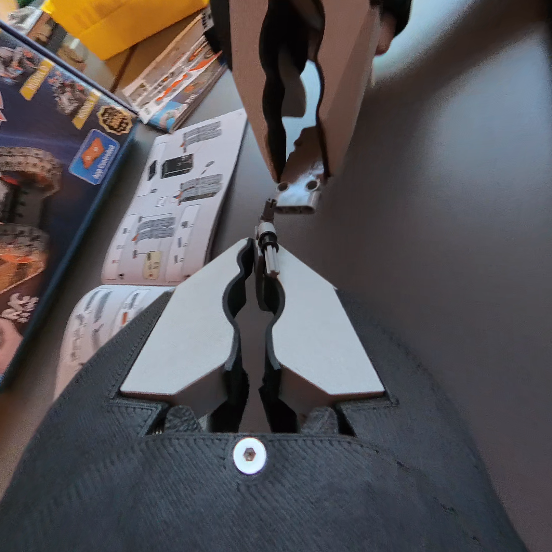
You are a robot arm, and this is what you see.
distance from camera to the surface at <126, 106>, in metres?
0.279 m

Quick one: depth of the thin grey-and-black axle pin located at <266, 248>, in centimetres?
11.4 cm

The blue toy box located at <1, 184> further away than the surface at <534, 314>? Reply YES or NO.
YES

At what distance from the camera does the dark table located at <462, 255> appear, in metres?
0.147 m

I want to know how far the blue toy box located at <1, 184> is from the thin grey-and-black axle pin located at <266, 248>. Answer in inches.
10.5 in

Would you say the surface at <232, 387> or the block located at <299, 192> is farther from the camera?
the block located at <299, 192>

